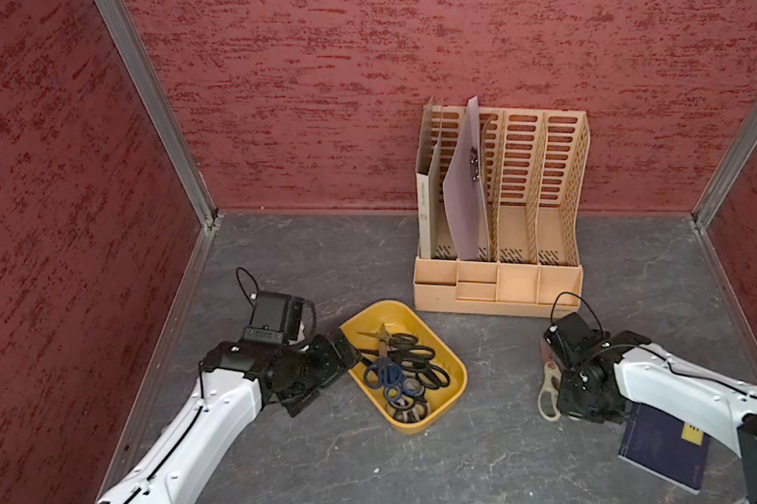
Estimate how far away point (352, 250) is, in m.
1.163
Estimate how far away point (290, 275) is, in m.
1.119
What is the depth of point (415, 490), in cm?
84.0
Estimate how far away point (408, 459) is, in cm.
87.3
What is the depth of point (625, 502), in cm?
83.2
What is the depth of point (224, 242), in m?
1.180
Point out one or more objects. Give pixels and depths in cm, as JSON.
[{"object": "beige folder in organizer", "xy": [426, 230], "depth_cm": 96.2}, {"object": "lilac folder in organizer", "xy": [470, 231], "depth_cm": 109.9}]
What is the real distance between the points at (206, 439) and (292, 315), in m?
0.218
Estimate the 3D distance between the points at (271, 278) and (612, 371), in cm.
74.5
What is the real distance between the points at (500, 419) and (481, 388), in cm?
6.9
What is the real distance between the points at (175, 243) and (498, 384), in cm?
75.8
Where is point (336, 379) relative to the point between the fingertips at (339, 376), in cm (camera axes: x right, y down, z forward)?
1.3, -1.5, -9.4
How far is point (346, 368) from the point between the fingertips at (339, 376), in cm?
9.8
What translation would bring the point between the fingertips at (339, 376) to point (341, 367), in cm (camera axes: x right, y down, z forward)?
2.1, -3.4, -9.7
